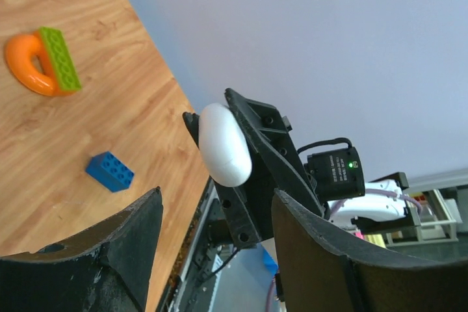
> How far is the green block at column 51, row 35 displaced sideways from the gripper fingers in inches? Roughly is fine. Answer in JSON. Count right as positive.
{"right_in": -10}
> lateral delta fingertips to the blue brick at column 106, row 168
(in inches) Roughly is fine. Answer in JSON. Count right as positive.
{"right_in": -7}
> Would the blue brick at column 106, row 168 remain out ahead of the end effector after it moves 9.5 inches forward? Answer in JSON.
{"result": false}
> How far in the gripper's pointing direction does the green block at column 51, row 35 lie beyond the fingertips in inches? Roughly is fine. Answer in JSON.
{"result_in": 13}
